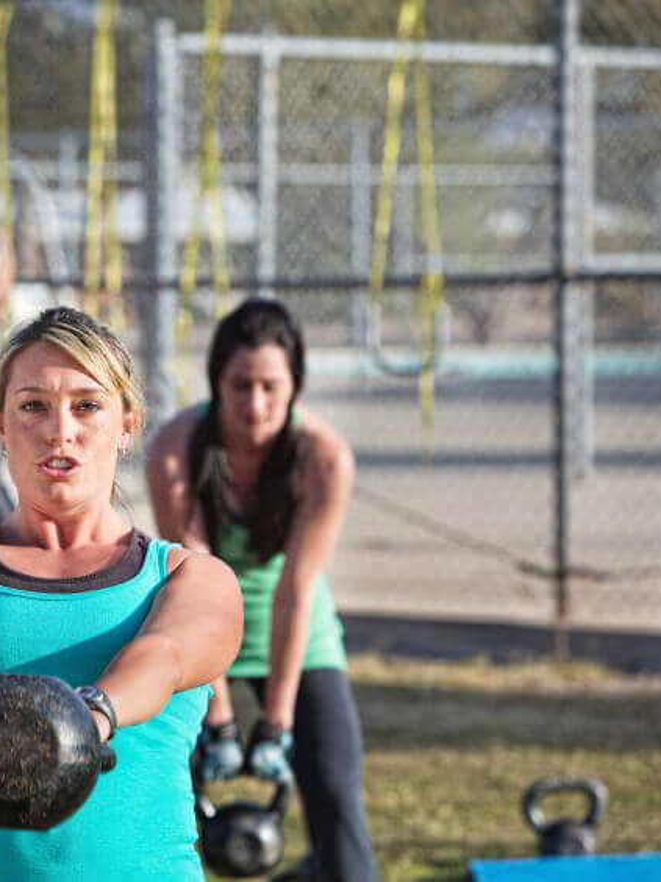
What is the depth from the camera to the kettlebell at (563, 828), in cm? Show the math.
Edge pixels: (520, 806), (607, 806)
Actual span parallel to the image plane ~ 24.6 cm
Span in pixels = 607 - 520 = 87 px
Focal length ~ 3330 px
Distance from the camera = focal length * actual span / span in pixels = 3330 * 24.6 / 87 = 941.6 cm
